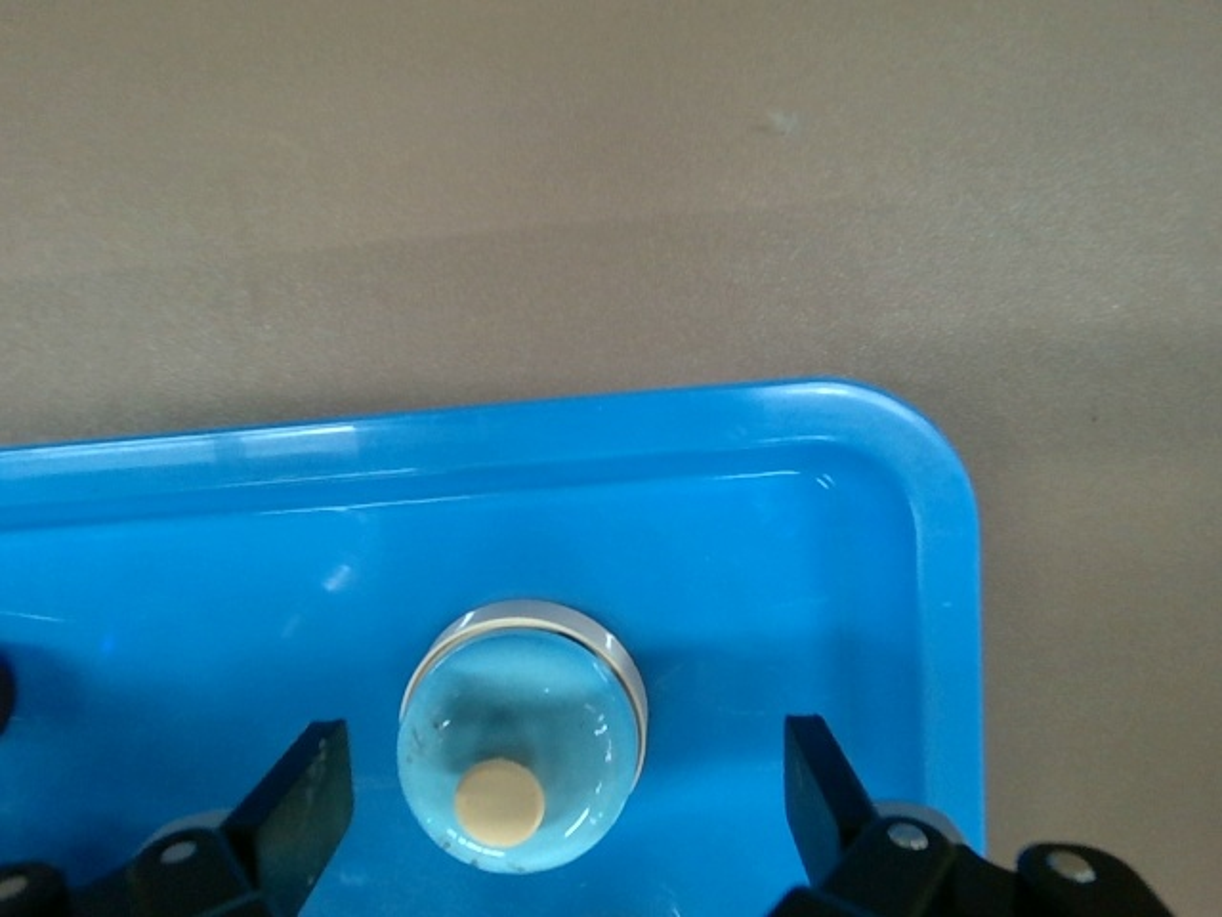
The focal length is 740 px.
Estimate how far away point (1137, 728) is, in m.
0.197
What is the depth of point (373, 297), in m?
0.190
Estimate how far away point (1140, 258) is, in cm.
18.1
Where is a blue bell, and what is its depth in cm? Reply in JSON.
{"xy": [520, 734], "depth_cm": 16.5}
